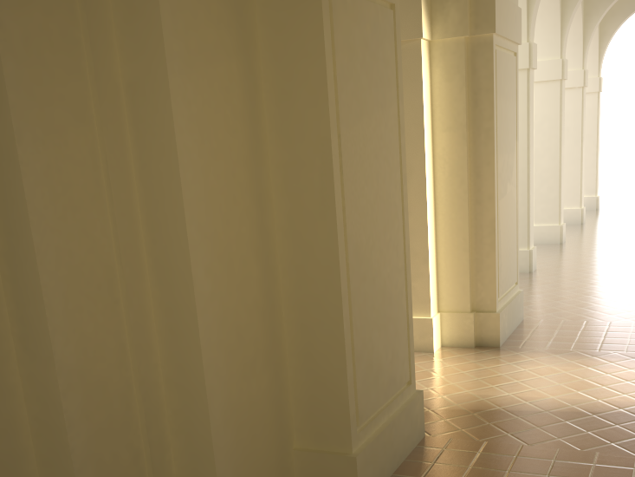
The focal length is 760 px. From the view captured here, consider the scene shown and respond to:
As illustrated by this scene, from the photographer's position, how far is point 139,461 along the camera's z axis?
431 centimetres

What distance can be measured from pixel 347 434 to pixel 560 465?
1790mm

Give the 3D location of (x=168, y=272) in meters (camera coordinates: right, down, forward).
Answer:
(-0.84, 0.20, 4.34)

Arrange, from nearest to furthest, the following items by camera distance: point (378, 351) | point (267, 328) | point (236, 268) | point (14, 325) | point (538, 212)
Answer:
1. point (14, 325)
2. point (236, 268)
3. point (267, 328)
4. point (378, 351)
5. point (538, 212)

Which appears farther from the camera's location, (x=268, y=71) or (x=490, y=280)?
(x=490, y=280)

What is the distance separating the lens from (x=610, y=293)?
11.7 m

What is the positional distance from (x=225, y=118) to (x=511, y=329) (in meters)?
6.22

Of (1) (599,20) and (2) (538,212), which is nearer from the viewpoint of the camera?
(2) (538,212)

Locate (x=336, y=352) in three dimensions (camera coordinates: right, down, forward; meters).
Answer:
(0.13, 0.77, 5.07)

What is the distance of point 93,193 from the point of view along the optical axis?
4092 mm

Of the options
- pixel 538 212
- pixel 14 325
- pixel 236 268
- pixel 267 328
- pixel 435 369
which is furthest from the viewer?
pixel 538 212

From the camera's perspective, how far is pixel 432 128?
911 centimetres

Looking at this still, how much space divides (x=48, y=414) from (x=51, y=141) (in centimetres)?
136

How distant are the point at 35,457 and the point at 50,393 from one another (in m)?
0.42

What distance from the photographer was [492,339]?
9.16 m

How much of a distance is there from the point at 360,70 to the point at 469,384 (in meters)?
3.80

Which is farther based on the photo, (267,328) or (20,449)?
(267,328)

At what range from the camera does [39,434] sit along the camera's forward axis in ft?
12.8

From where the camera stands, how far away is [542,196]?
17.5m

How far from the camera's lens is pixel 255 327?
4.87 metres

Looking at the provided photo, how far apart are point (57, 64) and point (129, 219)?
848 millimetres

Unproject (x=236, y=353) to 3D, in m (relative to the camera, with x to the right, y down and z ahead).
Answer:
(-0.50, 0.71, 4.65)

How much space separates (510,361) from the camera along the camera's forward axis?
850 cm
